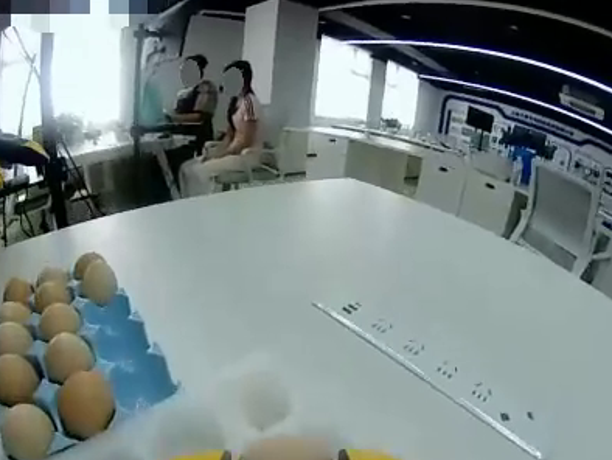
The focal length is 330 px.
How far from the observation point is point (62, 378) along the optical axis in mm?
154

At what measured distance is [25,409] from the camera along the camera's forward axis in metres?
0.119

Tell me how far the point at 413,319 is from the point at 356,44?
21.097 feet

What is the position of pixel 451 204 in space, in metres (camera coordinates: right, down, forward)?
(1.108, -0.235, 2.339)

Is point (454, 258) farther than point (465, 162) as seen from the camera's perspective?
No

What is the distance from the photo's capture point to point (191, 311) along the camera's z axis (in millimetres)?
312

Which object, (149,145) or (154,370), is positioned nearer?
(154,370)

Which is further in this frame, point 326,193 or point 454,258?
point 326,193

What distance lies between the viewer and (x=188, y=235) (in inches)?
19.41

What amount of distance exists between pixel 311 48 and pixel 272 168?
2.853 metres

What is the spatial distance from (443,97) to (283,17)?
15.375 ft

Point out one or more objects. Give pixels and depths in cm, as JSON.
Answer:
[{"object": "bumpy white tray", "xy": [250, 400], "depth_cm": 18.3}, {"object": "long flat strip", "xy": [429, 370], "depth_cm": 26.5}, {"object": "blue egg tray", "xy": [129, 347], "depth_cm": 21.9}, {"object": "large white round table", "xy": [406, 257], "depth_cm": 49.8}]

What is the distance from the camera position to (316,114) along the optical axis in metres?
5.336

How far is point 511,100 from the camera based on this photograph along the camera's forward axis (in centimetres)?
573.3

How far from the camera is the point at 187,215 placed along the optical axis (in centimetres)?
58.1

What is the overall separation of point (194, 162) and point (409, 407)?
82.43 inches

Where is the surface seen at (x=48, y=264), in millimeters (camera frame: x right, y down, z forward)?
(-378, 31, 372)

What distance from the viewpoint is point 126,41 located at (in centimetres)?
332.5
